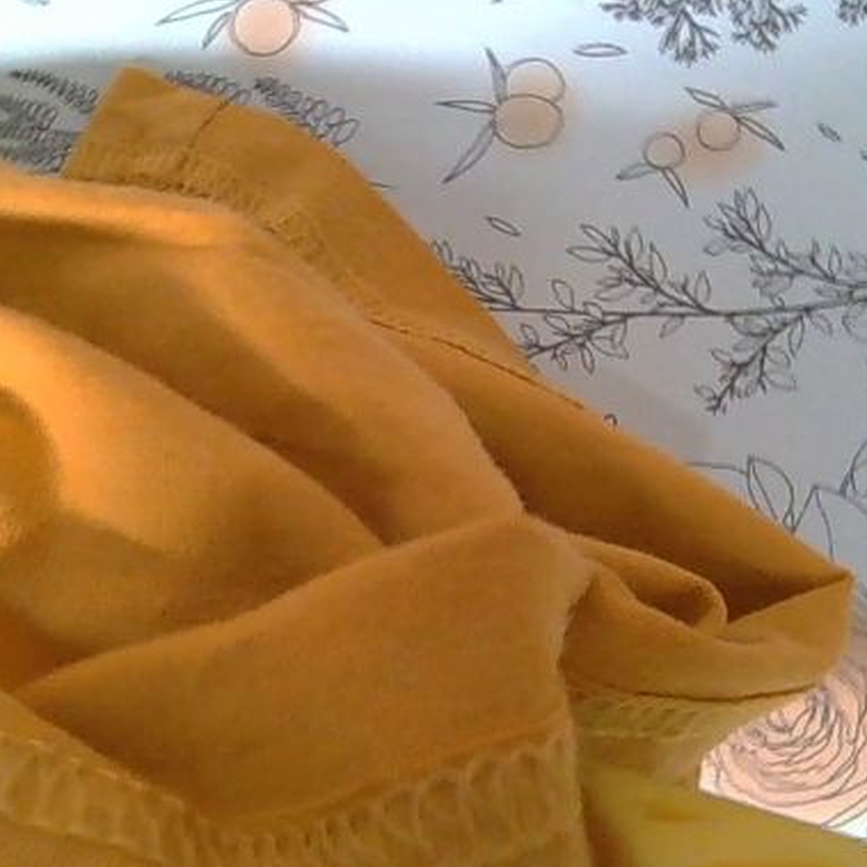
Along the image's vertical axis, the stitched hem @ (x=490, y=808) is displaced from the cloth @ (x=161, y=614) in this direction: down.
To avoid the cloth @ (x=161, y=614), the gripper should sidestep right.
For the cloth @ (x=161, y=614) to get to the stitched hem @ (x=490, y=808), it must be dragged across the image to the right.
